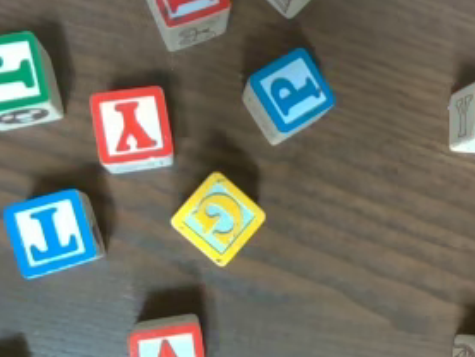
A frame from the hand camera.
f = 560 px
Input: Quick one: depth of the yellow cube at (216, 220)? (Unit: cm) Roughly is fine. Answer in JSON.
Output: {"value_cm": 24}
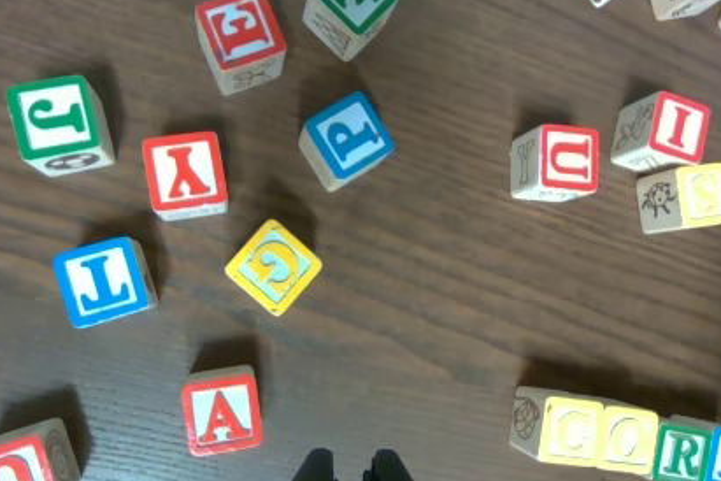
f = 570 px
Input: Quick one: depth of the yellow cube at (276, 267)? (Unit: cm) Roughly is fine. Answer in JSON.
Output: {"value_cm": 24}
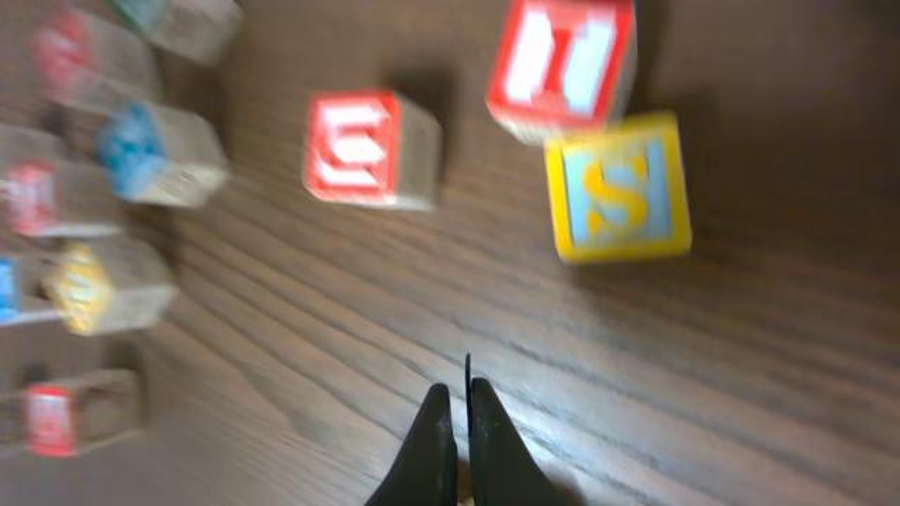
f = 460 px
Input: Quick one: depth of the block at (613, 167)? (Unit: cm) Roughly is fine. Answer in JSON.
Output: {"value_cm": 11}
